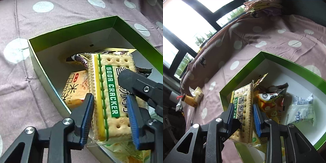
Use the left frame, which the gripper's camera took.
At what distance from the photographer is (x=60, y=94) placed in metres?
0.217

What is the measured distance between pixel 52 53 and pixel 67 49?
0.032 meters

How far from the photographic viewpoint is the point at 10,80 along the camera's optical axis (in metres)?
0.215

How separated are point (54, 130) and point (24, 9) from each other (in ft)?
1.257

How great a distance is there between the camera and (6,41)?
256mm

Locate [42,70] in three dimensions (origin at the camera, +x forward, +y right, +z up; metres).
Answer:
(0.158, -0.050, 0.012)

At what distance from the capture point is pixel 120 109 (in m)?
0.112

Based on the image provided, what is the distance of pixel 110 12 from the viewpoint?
1.285ft

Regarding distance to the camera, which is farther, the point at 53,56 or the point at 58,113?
the point at 53,56

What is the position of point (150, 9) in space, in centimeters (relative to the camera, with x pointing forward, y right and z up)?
(50.7, 33.4, 36.5)

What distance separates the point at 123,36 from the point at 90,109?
0.227 metres

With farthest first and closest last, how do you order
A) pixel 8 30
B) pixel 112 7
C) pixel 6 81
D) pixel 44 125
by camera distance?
pixel 112 7
pixel 8 30
pixel 6 81
pixel 44 125

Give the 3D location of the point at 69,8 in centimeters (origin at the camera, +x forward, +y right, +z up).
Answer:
(35.2, -4.8, 21.9)

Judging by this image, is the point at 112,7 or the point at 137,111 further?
the point at 112,7

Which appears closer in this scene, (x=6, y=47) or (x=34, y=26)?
(x=6, y=47)

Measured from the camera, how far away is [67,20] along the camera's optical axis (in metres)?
0.322

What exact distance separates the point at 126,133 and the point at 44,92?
15.5 centimetres

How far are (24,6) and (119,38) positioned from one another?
1.019 ft

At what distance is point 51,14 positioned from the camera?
0.325 meters

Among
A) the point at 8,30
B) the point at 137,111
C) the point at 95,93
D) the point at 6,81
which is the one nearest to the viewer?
the point at 137,111

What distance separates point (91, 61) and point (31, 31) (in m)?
0.223

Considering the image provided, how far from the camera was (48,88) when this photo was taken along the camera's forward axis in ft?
0.590

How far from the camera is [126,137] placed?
0.104m
